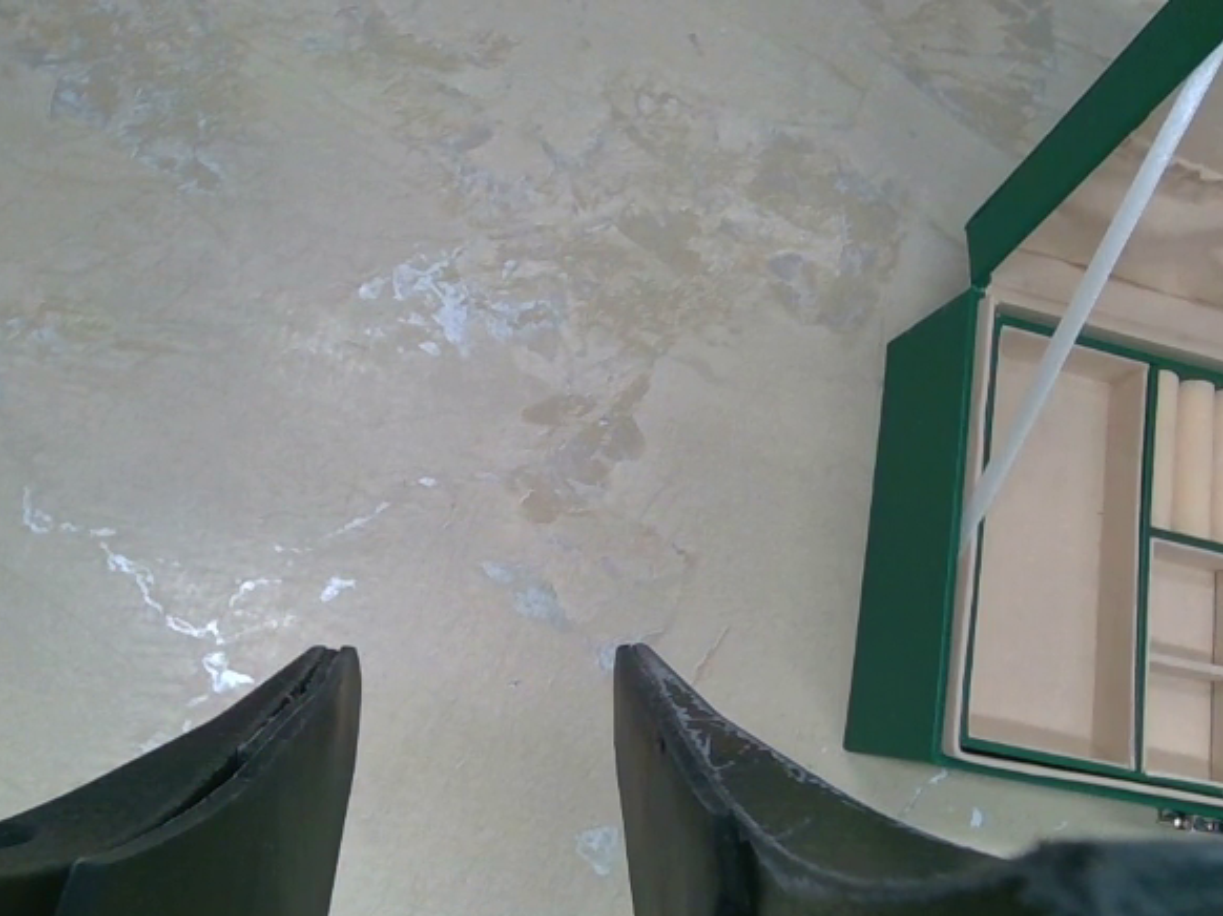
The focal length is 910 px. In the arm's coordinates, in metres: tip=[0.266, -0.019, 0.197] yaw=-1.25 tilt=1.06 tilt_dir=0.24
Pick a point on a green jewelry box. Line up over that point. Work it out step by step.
Green jewelry box: at (1137, 650)
Spot straight below the gripper: (428, 695)
Gap right in the picture ≈ 0.239 m
Gap up in the picture ≈ 0.014 m
Picture right, in the arm's axes = (cos(yaw), sin(yaw)) = (cos(-1.25), sin(-1.25)) = (0.315, -0.949)
Picture up, in the arm's axes = (-sin(yaw), cos(yaw)) = (0.949, 0.315)
Move = gap right × picture right + gap up × picture up = 0.239 × (0.315, -0.949) + 0.014 × (0.949, 0.315) = (0.089, -0.222) m
Target = tip + move = (0.266, -0.019) + (0.089, -0.222) = (0.355, -0.241) m
Length of the move = √(0.089² + (-0.222)²) = 0.239 m
Lined up already (within 0.02 m)? 0.239 ≥ 0.02, so no
